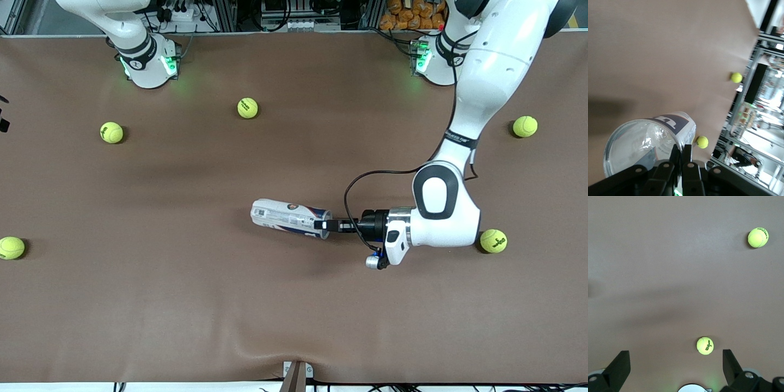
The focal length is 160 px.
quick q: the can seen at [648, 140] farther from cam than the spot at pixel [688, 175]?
yes
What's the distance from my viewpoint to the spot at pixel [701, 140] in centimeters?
87.7
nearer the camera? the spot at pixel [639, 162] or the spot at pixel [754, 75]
spot at pixel [639, 162]
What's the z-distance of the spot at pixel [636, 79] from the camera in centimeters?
34.0
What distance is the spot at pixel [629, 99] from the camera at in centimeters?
34.5
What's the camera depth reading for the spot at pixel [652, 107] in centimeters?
42.6
